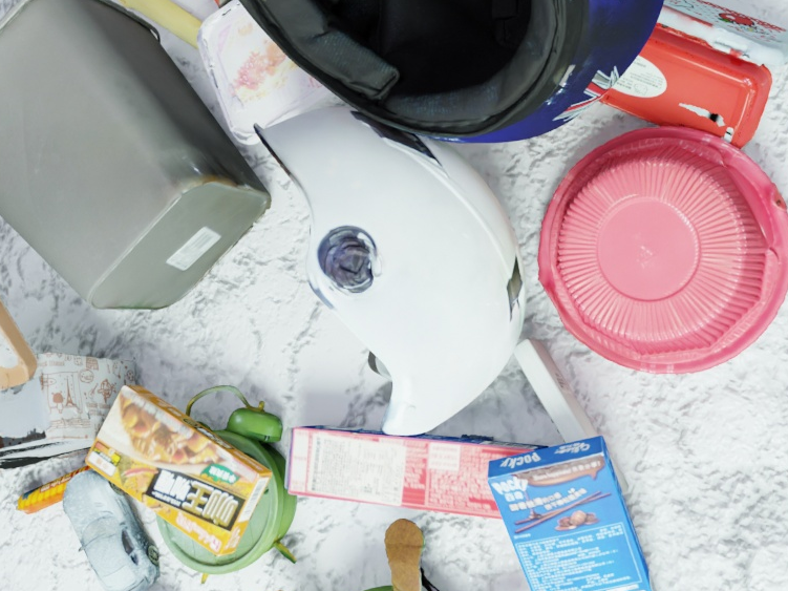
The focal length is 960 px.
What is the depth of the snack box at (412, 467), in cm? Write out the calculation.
Opposite edges: (292, 429), (518, 454)
True span: about 18.2 cm
Span in pixels = sqrt((518 - 292)^2 + (454 - 429)^2) = 227 px
Distance = focal length * true span / span in pixels = 960 * 18.2 / 227 = 77.0 cm
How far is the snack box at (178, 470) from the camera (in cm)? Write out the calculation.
Opposite edges: (104, 419), (251, 516)
True span: about 14.5 cm
Span in pixels = sqrt((251 - 104)^2 + (516 - 419)^2) = 176 px
Distance = focal length * true span / span in pixels = 960 * 14.5 / 176 = 79.1 cm
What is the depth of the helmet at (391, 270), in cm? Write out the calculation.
Opposite edges: (318, 109), (467, 407)
True span: about 24.8 cm
Span in pixels = sqrt((467 - 318)^2 + (407 - 109)^2) = 333 px
Distance = focal length * true span / span in pixels = 960 * 24.8 / 333 = 71.5 cm
